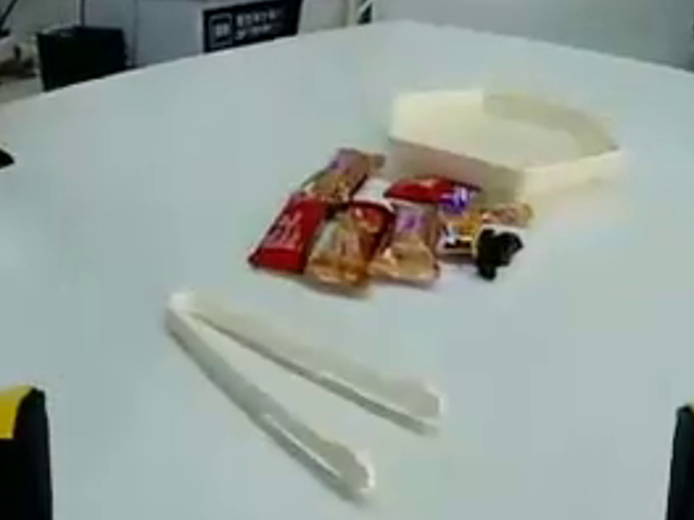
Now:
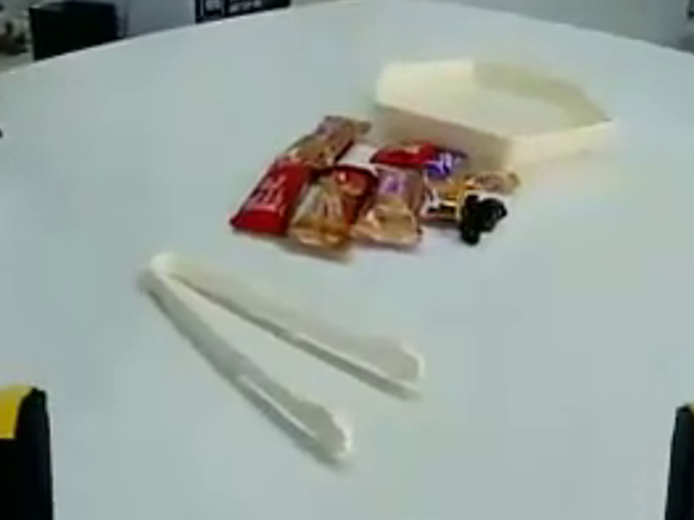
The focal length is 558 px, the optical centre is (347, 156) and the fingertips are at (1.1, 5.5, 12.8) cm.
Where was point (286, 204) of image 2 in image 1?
[303, 241]
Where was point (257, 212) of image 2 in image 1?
[275, 250]
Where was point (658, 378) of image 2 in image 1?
[668, 405]
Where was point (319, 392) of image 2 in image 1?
[342, 431]
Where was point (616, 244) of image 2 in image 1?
[628, 274]
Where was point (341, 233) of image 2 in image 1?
[359, 270]
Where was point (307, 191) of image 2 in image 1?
[324, 227]
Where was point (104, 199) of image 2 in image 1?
[120, 234]
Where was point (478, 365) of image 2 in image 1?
[496, 400]
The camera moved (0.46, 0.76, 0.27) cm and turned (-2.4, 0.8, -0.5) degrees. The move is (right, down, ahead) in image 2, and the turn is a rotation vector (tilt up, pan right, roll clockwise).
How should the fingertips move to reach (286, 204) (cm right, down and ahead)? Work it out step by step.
Same point in image 1: (303, 241)
Lens distortion: small
With the camera's turn undone = (303, 241) rotated by (2.4, -0.8, 0.5) degrees = (295, 217)
Parallax in y = 217 - 204 = 13 px
Pixels from centre = 217 - 156 = 61 px
Depth = (focal length * move down - pixels from centre * move ahead) / parallax = (558 * 0.76 - 61 * 0.27) / 13 = (424.08 - 16.47) / 13 = 407.61 / 13 = 31.4 cm
Right of the camera = (x - centre x) * depth / focal length = (286 - 347) * 31.4 / 558 = -3.4 cm
Down from the camera = (y - centre y) * depth / focal length = (204 - 156) * 31.4 / 558 = 2.7 cm
From the fingertips = (right, down, depth) - fingertips = (-3.4, 2.7, 31.4) - (1.1, 5.5, 12.8) = (-4.5, -2.8, 18.6) cm
Between the fingers? no
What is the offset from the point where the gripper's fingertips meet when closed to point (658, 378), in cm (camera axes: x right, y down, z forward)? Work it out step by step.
Same point in image 1: (668, 405)
Lens distortion: too large to triangulate
Estimated depth ~ 20.4 cm
Right of the camera ~ 13.7 cm
Down from the camera ~ 9.8 cm
From the fingertips = (right, down, depth) - fingertips = (13.7, 9.8, 20.4) - (1.1, 5.5, 12.8) = (12.6, 4.3, 7.6) cm
Between the fingers? no
